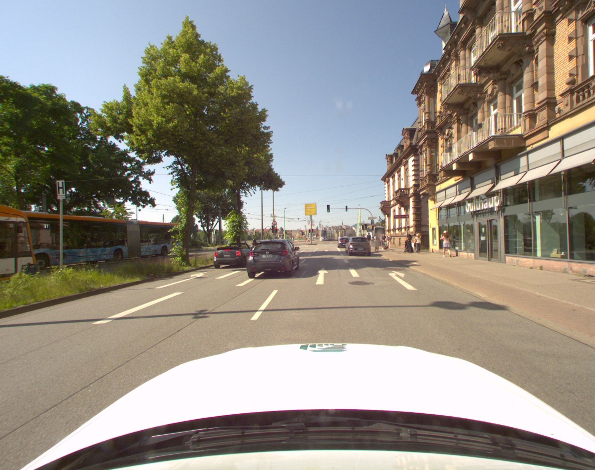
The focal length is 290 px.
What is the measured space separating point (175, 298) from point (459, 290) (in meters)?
7.78

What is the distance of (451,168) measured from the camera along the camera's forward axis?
55.3 ft

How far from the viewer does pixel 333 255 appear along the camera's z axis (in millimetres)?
22303

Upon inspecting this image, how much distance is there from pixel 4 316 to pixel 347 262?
13.6 metres

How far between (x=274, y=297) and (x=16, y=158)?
24.0m

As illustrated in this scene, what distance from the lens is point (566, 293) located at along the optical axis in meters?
6.43

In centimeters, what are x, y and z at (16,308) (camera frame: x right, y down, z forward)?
(-647, 168, 719)

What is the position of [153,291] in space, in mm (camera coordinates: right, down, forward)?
(-4326, 1685, 9118)

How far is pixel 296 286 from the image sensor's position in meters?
8.73

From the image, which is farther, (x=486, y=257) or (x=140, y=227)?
(x=140, y=227)

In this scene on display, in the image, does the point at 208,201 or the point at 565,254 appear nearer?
the point at 565,254

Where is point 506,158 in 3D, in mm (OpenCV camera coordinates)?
(9634, -3441, 12478)

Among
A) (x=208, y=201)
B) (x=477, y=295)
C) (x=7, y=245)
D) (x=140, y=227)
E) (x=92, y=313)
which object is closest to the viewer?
(x=92, y=313)

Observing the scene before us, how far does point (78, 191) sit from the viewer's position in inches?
1705

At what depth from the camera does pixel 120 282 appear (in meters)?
10.8

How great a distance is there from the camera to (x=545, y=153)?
1002cm

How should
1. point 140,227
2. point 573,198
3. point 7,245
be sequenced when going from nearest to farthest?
1. point 573,198
2. point 7,245
3. point 140,227

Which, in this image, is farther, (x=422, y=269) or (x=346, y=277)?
(x=422, y=269)

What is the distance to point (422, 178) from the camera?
23.6m

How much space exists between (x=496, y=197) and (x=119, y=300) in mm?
15346

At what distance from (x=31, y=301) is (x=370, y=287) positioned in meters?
8.82

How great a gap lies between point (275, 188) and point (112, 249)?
13.8 m

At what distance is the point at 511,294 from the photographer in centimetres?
676
